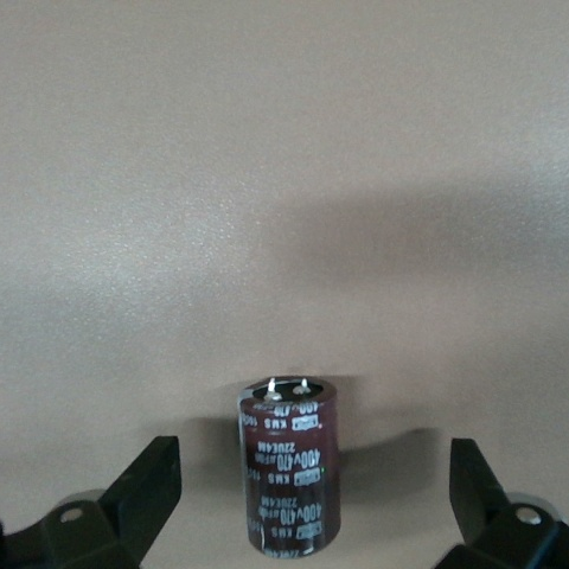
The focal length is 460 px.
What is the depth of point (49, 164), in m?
0.150
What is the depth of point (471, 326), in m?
0.154
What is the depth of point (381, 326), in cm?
15.4
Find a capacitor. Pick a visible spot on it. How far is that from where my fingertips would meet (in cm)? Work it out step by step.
Where the fingertips would meet: pixel (315, 463), depth ≈ 16.4 cm
Capacitor: pixel (288, 414), depth ≈ 12.7 cm
Forward = object depth − fingertip depth = 12.7 − 16.4 = -3.7 cm
Right of the fingertips ≈ -0.5 cm
Down from the fingertips ≈ -2.8 cm
Distance = √(forward² + right² + down²) = √((-3.7)² + (-0.5)² + (-2.8)²) = 4.7 cm
